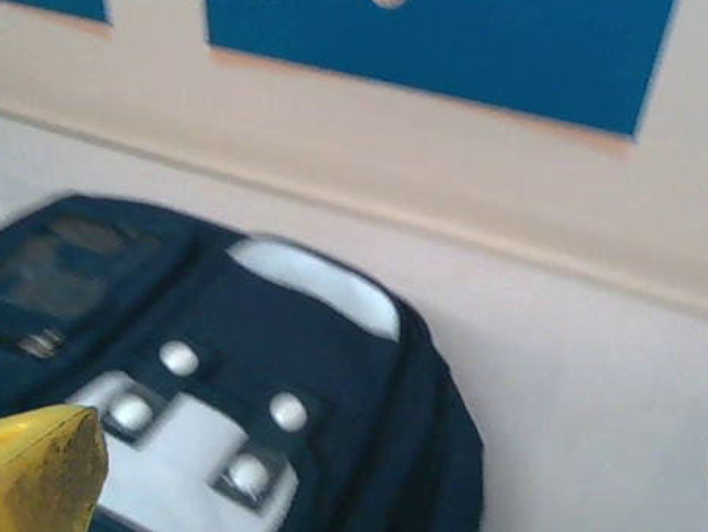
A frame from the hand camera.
tool tip to the metal zip slider @ (x=44, y=345) (mm): 261
